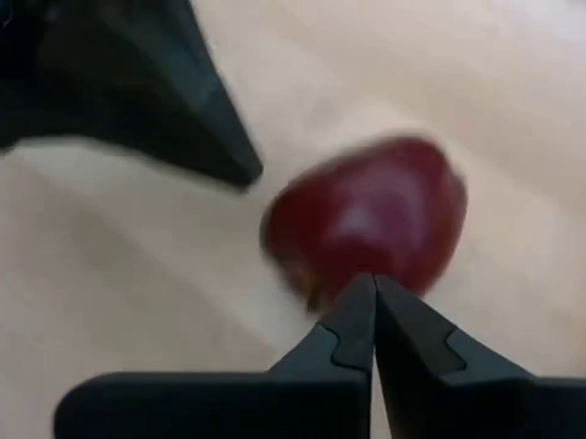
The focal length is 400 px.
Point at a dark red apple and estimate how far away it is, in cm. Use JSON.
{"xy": [365, 217], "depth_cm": 13.7}
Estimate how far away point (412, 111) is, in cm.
22.2
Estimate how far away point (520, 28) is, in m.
0.24
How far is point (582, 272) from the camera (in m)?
0.19
